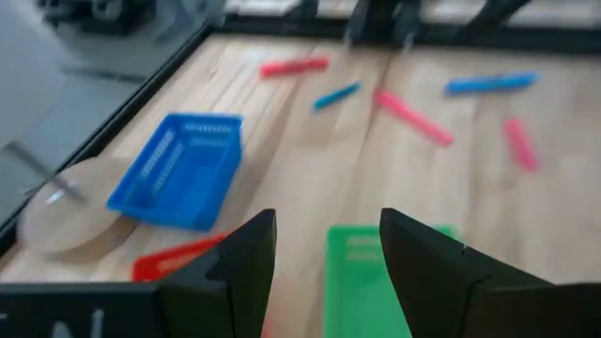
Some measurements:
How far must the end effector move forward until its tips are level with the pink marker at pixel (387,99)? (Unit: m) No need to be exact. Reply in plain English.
Along the tool axis, the pink marker at pixel (387,99) sits beyond the tool tip by 0.37 m.
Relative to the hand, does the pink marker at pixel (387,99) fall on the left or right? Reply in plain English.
To line up with the pink marker at pixel (387,99), the gripper must shift right.
